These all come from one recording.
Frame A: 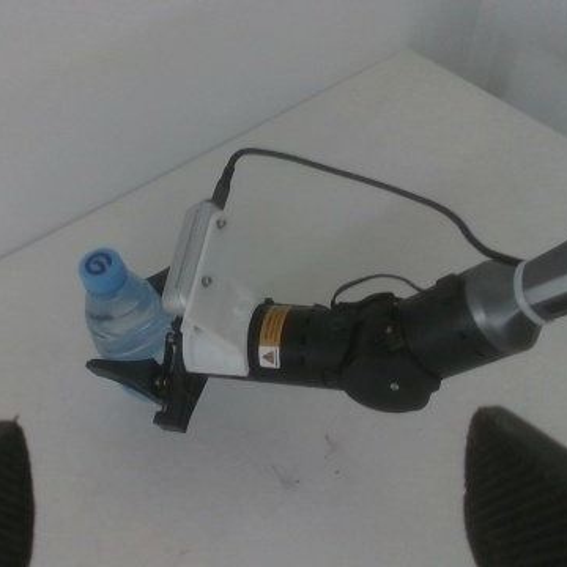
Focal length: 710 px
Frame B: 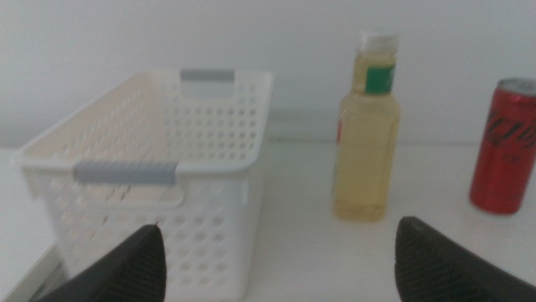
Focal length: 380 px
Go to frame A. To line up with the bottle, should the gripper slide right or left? left
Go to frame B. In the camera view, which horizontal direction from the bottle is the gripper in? left
